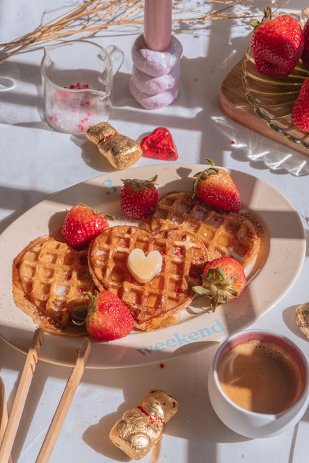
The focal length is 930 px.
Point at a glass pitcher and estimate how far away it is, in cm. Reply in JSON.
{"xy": [78, 84], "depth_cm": 89.4}
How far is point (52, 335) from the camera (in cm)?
71.1
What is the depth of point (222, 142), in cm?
87.1
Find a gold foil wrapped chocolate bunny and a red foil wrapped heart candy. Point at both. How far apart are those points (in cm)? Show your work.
Gold foil wrapped chocolate bunny: pixel (114, 145), depth ≈ 82.6 cm
Red foil wrapped heart candy: pixel (159, 145), depth ≈ 85.5 cm
Gap in the image plane ≈ 4.0 cm
Depth gap = 85.5 - 82.6 = 2.9 cm
Straight-line distance = √(gap in the image plane² + depth gap²) = √(4.0² + 2.9²) = 4.9 cm
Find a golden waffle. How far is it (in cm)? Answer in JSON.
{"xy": [162, 286], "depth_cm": 73.7}
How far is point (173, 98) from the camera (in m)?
0.899
